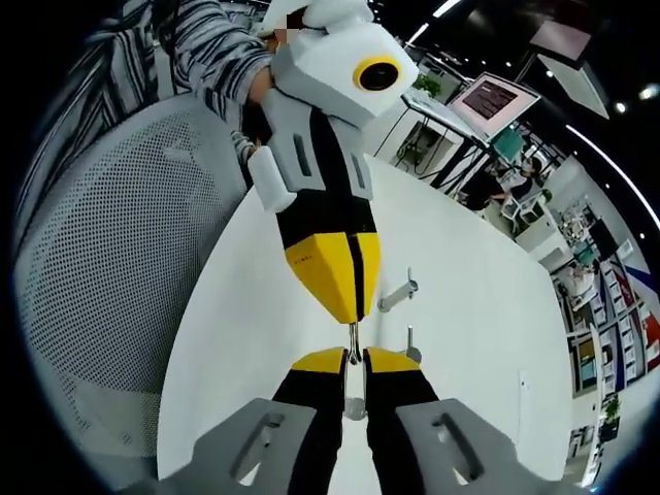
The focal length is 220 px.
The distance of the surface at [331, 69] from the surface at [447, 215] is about forty-six centimetres.
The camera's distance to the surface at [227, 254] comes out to twenty-two centimetres.
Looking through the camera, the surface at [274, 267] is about twenty-four centimetres away.
